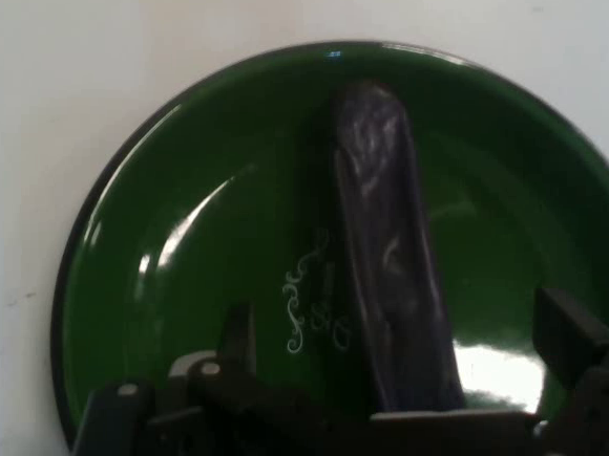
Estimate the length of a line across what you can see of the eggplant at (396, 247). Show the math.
Physical span ≈ 2.8 cm
Edges: (350, 257), (427, 242)
Span in pixels = √((427 - 350)² + (257 - 242)²) = 78 px
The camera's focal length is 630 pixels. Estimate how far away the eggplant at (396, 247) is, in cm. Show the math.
Distance from the camera = focal length × physical span / span in pixels = 630 × 2.8 / 78 = 22.6 cm
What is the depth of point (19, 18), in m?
0.30
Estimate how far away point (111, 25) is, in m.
0.30
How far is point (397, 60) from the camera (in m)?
0.26
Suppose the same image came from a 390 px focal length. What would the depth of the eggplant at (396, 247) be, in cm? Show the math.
Distance from the camera = focal length × physical span / span in pixels = 390 × 2.8 / 78 = 14.0 cm
